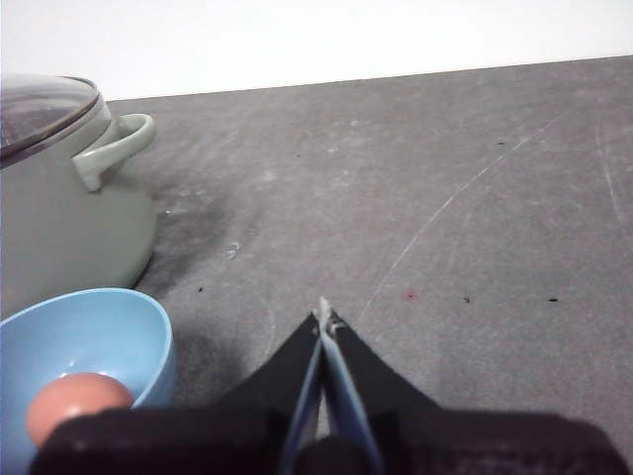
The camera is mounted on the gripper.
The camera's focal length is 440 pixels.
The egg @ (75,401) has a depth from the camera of 22.4 centimetres.
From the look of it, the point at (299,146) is 55.2 centimetres from the camera.
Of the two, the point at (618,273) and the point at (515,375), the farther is the point at (618,273).
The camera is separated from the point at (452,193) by 41.2 centimetres.
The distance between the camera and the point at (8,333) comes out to 25.2 centimetres.
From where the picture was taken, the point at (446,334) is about 27.7 centimetres away.
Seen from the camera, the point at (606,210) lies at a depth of 36.0 centimetres.
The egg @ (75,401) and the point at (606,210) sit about 39.1 centimetres from each other.
